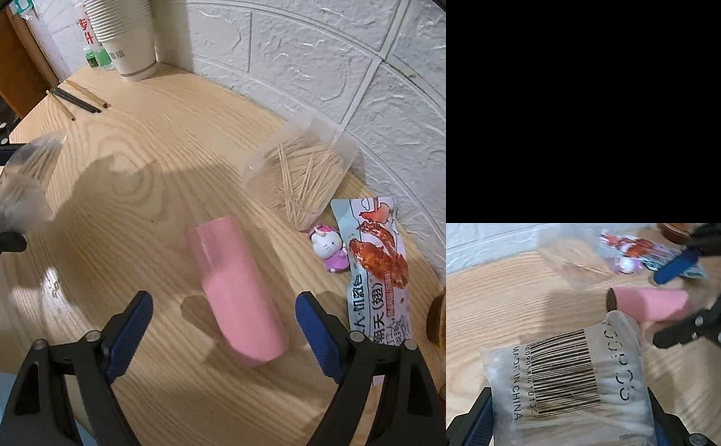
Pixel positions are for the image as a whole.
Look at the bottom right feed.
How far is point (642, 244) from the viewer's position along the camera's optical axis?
0.329 metres

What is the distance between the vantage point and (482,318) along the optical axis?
214mm

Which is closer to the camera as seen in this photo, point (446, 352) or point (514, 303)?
point (446, 352)

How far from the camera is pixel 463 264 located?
0.813 ft

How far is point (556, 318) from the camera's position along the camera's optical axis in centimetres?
23.0

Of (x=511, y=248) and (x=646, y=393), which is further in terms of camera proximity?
(x=511, y=248)

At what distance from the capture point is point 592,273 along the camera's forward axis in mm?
273

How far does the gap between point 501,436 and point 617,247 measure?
28.2 cm

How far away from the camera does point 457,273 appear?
246mm

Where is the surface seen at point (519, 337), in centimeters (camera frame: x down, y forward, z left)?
(0.2, 21.0, 5.5)

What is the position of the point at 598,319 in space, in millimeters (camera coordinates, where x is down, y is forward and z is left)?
(-14, 238, -15)

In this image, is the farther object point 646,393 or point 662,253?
point 662,253

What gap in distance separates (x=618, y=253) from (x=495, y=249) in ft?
0.508

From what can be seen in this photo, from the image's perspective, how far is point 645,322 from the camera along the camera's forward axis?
0.244 m

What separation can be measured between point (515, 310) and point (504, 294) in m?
0.026

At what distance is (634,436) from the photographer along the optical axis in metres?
0.093

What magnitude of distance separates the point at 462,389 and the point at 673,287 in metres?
0.262
